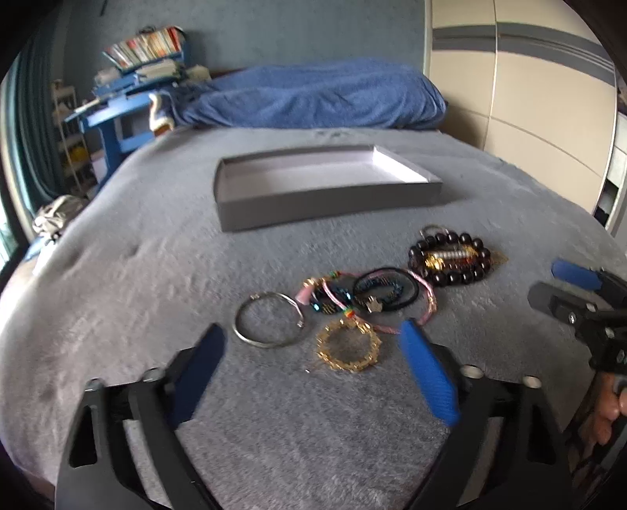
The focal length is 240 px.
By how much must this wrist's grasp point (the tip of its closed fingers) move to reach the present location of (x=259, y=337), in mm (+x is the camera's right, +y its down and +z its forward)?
(-35, 15, 17)

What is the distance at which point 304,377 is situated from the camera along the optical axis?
126 mm

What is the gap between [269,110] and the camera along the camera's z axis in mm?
867

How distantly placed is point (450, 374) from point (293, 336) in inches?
4.09

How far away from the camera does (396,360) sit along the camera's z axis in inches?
5.21

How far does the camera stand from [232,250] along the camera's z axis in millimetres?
220

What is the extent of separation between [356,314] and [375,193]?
156 millimetres

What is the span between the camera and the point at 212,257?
210 mm

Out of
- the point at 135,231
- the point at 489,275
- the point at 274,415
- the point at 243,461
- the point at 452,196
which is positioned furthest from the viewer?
the point at 452,196

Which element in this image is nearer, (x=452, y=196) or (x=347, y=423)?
(x=347, y=423)

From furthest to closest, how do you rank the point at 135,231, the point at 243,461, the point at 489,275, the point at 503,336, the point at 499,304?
the point at 135,231 > the point at 489,275 > the point at 499,304 > the point at 503,336 > the point at 243,461

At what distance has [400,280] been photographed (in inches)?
7.39

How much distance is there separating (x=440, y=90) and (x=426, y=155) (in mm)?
1566

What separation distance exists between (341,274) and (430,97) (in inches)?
45.32

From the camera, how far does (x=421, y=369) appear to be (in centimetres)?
8.1

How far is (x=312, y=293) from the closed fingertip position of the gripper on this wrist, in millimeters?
40

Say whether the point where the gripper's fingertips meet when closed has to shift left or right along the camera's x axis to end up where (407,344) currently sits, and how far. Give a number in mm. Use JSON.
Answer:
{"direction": "right", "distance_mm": 42}

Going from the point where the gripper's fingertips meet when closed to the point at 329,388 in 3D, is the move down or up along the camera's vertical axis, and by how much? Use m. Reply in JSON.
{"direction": "down", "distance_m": 0.037}

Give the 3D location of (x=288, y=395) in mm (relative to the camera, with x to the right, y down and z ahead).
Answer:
(-14, 74, 117)

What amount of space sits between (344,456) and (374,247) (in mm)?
179

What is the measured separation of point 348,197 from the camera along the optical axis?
0.26m

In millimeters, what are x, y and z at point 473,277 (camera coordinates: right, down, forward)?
(146, 17, 186)

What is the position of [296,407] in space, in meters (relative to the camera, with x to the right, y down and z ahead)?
(-0.009, 0.078, 0.111)

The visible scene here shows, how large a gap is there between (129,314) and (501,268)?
0.35m

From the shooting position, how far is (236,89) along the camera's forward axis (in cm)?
87.7

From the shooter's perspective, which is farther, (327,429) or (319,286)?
(319,286)
